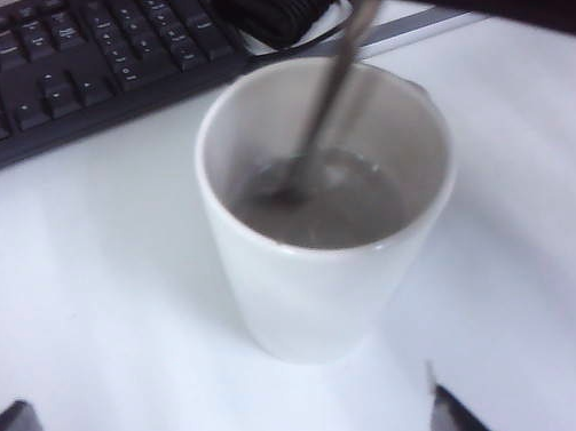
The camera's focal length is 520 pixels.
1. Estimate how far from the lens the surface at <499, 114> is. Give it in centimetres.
34.0 centimetres.
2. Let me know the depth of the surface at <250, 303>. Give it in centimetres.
20.7 centimetres.
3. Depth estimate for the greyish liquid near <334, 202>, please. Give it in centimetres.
22.8 centimetres.
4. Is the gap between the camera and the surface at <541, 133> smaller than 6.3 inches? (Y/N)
N.
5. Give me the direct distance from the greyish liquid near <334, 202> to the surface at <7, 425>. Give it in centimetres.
16.1 centimetres.
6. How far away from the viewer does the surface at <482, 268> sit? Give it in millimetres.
281 millimetres.
